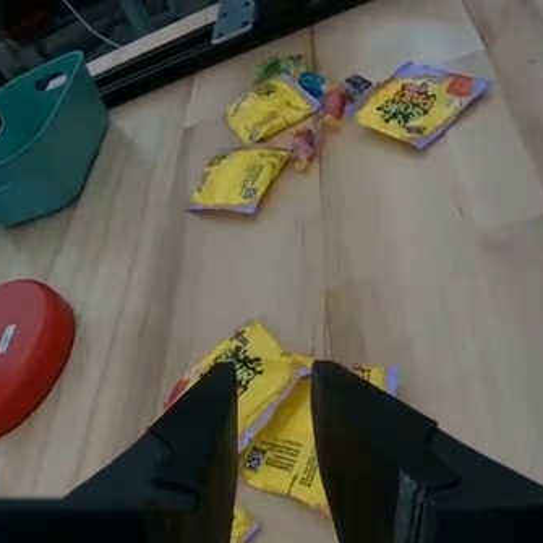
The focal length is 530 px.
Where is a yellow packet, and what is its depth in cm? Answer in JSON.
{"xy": [274, 106], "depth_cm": 47.8}
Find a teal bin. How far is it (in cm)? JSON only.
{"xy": [26, 180], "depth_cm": 51.6}
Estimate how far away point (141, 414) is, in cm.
33.4
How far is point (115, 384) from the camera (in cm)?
36.0
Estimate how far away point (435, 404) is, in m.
0.257
